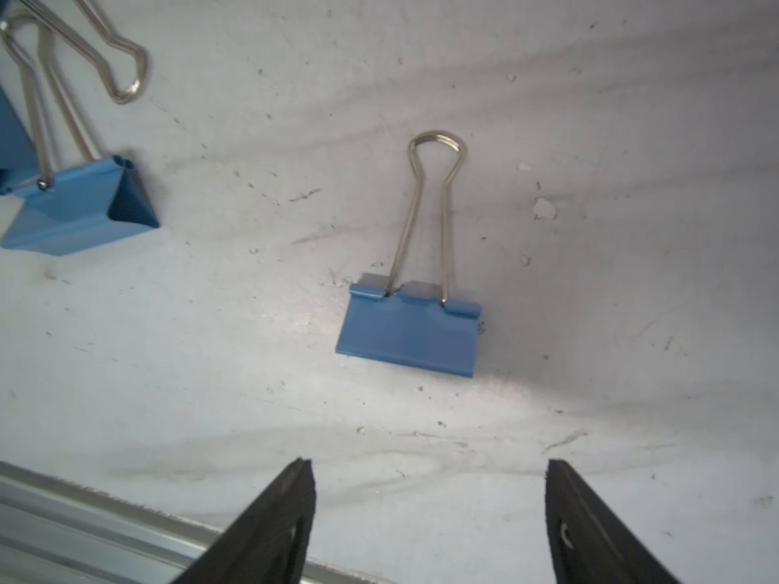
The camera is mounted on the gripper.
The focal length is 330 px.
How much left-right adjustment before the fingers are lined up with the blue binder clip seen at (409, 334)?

Left: 0.9 cm

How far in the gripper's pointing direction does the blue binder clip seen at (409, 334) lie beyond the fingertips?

3.8 cm

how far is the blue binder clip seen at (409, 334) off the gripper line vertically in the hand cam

Up: 2.2 cm

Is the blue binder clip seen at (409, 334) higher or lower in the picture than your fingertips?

Higher

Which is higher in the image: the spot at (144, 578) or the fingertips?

The fingertips

